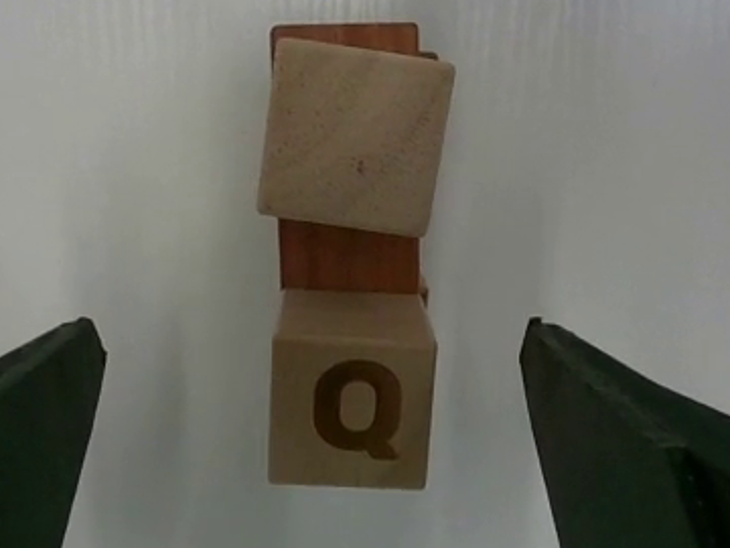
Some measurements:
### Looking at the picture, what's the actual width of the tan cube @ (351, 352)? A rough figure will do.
I'd estimate 3 cm.

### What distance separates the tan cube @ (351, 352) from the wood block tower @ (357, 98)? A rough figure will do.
Roughly 4 cm in a straight line.

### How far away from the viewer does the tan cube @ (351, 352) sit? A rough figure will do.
The tan cube @ (351, 352) sits about 14 cm away.

